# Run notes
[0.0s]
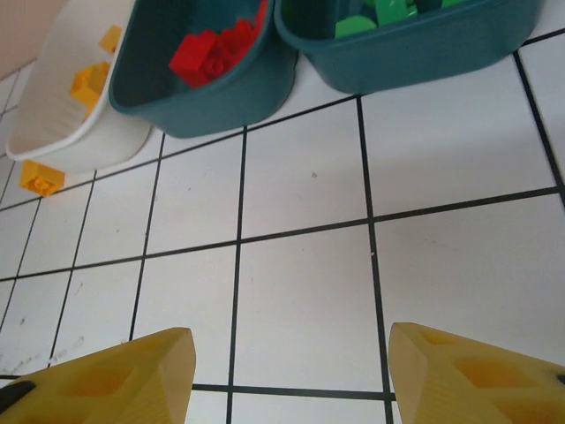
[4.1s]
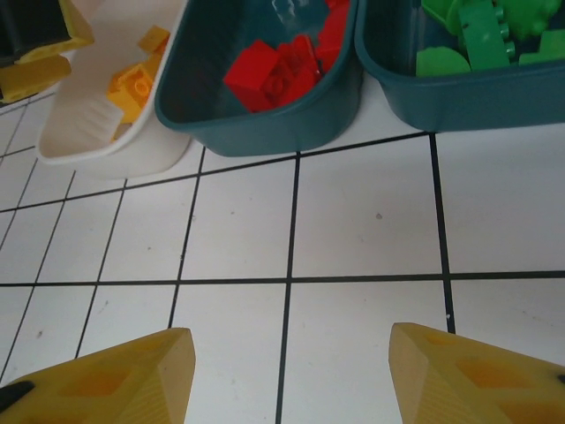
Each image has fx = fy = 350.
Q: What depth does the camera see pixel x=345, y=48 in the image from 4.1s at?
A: 21.1 centimetres
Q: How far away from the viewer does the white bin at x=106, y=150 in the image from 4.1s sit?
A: 28.8 centimetres
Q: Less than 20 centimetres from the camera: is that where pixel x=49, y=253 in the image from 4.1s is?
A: Nope
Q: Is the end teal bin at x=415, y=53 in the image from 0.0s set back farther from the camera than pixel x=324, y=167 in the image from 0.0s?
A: Nope
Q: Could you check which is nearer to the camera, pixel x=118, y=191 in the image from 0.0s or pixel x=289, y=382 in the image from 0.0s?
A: Pixel x=289, y=382 in the image from 0.0s
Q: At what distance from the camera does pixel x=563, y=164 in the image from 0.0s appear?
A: 18.2 centimetres
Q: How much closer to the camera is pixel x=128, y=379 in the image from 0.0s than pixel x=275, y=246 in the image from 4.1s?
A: 19.2 centimetres
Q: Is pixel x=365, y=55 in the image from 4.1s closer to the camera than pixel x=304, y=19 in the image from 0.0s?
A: Yep
